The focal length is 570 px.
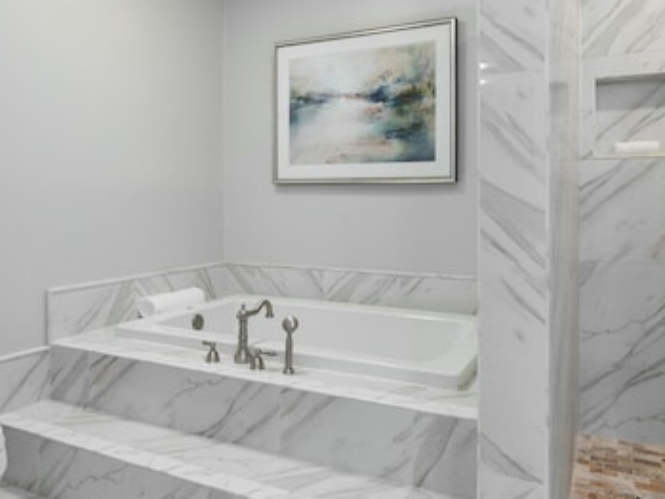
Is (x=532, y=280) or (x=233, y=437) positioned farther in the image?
(x=233, y=437)

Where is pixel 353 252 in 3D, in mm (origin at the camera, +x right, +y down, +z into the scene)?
(121, 7, 3341)

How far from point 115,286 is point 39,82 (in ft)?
3.46

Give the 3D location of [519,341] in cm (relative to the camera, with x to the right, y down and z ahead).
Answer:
(45, 22, 140)

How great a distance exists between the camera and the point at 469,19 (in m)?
2.92

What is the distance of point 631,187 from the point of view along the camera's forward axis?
8.48ft

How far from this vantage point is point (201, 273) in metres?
3.53

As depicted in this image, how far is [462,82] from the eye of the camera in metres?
2.95

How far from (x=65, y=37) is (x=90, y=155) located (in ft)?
1.85

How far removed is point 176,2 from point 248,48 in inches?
20.4

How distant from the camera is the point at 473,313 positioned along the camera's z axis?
303 cm

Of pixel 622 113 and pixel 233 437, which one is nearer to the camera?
pixel 233 437

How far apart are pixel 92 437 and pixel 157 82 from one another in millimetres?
1857

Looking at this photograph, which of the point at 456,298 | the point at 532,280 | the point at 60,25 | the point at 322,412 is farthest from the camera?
the point at 456,298

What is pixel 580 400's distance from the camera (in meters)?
2.76

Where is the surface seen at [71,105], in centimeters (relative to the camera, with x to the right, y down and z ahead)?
(-124, -69, 268)

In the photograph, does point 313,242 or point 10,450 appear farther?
point 313,242

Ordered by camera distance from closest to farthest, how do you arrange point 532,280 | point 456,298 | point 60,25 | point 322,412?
point 532,280 → point 322,412 → point 60,25 → point 456,298

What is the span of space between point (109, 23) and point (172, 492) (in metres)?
2.20

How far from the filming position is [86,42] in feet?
8.91

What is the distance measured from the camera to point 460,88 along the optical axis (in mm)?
2957

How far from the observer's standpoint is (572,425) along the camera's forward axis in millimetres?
2364

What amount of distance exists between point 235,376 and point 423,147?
5.22ft
